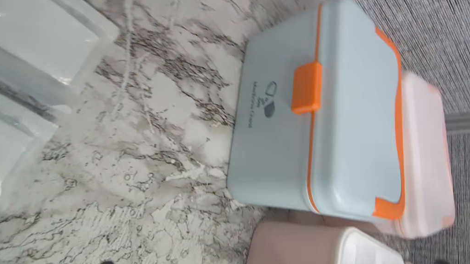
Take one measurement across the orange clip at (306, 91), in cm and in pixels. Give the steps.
Physical size ≈ 4.7 cm
Endpoints: (306, 112), (308, 63)
Apparent size = √((308 − 306)² + (112 − 63)²) = 49 px
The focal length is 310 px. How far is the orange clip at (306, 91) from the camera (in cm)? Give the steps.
Distance from the camera = focal length × physical size ÷ apparent size = 310 × 4.7 ÷ 49 = 29.7 cm
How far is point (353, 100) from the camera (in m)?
0.300
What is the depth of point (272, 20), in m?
0.470
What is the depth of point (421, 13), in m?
0.613
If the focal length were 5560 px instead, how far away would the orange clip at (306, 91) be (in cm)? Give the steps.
Distance from the camera = focal length × physical size ÷ apparent size = 5560 × 4.7 ÷ 49 = 533.3 cm
